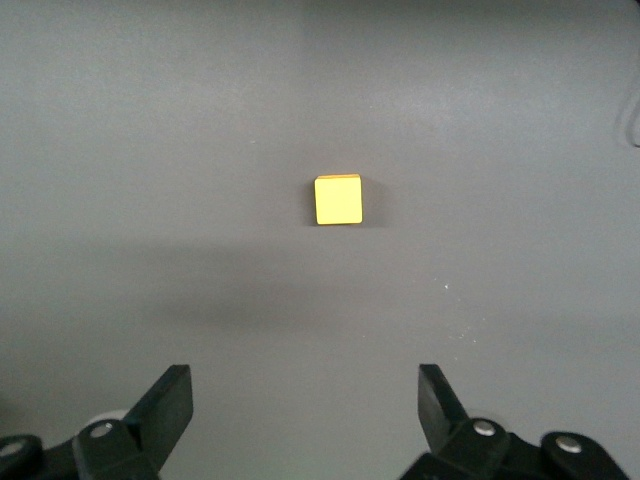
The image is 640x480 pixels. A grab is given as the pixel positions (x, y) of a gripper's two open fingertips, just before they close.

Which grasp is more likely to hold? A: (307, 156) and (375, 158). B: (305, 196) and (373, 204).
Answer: B

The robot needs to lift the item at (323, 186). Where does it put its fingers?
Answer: [[309, 198], [369, 197]]

